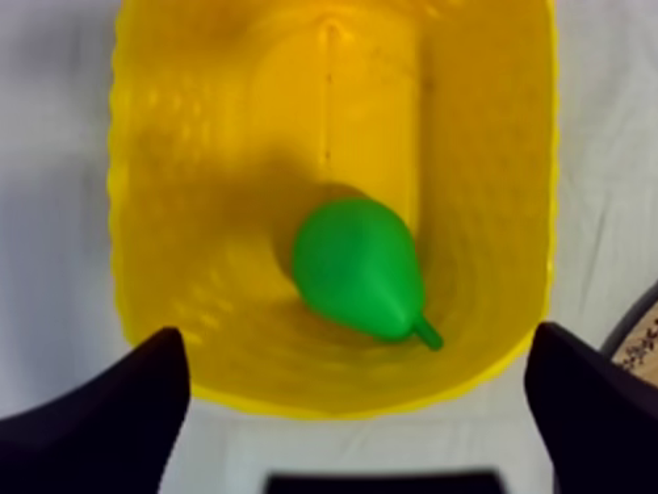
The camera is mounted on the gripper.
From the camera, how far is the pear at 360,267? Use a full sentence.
The depth of the pear at 360,267 is 0.247 meters.

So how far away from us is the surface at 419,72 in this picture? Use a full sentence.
The z-distance from the camera to the surface at 419,72 is 0.295 meters.

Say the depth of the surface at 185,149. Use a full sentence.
The depth at the surface at 185,149 is 0.253 meters.

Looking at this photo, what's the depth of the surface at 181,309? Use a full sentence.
The depth of the surface at 181,309 is 0.236 meters.

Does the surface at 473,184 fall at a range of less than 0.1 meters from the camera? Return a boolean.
false

